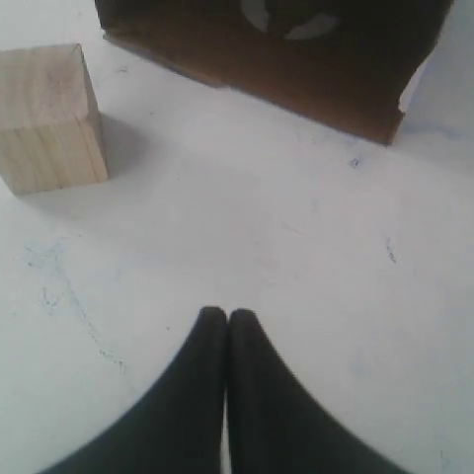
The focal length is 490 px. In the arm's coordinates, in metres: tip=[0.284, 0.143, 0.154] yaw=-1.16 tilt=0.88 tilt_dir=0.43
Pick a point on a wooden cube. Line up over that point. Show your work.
Wooden cube: at (39, 118)
Going straight down, the gripper lands at: (228, 425)
Gap right in the picture: about -0.101 m
Gap up in the picture: about 0.146 m
Picture right, in the arm's axes = (cos(yaw), sin(yaw)) = (cos(-1.16), sin(-1.16)) = (0.399, -0.917)
Picture up, in the arm's axes = (-sin(yaw), cos(yaw)) = (0.917, 0.399)
Move = gap right * picture right + gap up * picture up = -0.101 * (0.399, -0.917) + 0.146 * (0.917, 0.399) = (0.094, 0.151) m
New position = tip + move = (0.284, 0.143) + (0.094, 0.151) = (0.378, 0.294) m
Length of the move = sqrt(0.094^2 + 0.151^2) = 0.178 m
Already lined up (within 0.02 m)? 0.178 >= 0.02, so no
